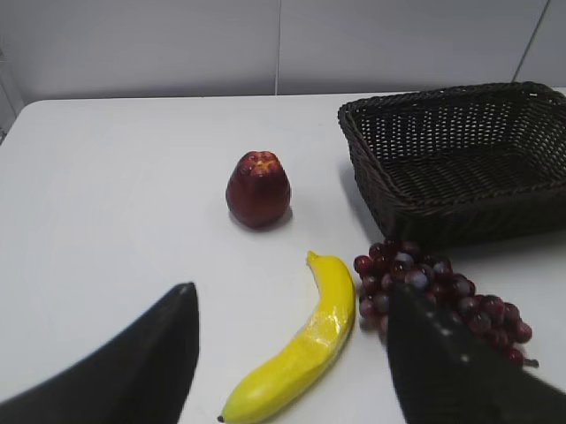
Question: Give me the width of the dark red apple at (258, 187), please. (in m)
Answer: 0.073 meters

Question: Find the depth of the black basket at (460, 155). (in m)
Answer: 0.576 meters

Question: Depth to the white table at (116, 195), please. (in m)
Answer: 0.529 meters

